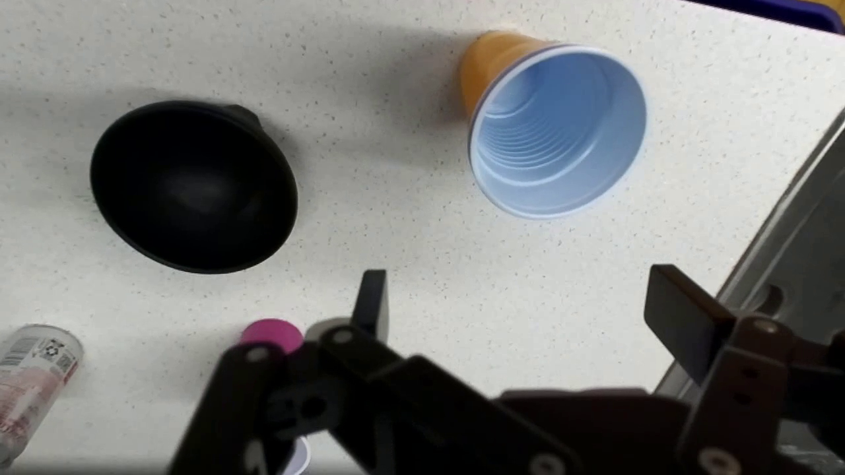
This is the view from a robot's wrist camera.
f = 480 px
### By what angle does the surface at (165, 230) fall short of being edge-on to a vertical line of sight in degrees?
13

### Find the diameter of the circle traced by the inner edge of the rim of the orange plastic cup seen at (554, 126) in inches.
3

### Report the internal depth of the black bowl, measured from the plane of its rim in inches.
2

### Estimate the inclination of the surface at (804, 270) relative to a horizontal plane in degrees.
2

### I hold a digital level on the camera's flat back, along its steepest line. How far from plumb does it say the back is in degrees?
56

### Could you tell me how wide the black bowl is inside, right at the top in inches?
4

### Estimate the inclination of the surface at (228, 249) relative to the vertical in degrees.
13

